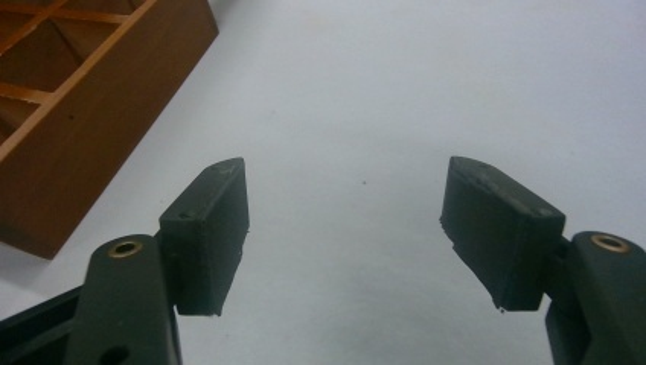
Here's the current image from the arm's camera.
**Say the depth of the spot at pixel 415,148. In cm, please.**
About 18.5 centimeters

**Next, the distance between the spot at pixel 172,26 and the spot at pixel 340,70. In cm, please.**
About 11.2 centimeters

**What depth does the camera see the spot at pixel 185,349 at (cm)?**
About 13.8 centimeters

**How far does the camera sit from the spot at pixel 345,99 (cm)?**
About 21.0 centimeters

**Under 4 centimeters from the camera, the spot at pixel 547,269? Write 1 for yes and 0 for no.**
0

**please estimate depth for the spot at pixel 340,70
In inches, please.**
About 8.9 inches

